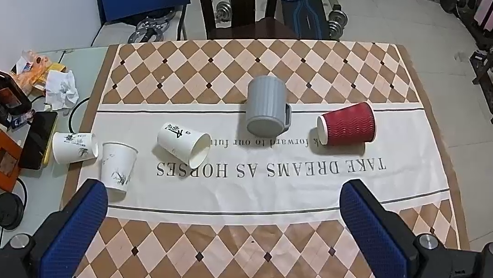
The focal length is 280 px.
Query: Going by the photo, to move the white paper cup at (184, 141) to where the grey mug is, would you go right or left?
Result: right
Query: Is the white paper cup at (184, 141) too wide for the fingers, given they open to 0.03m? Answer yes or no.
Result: yes
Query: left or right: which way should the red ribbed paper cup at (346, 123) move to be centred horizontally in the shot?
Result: left
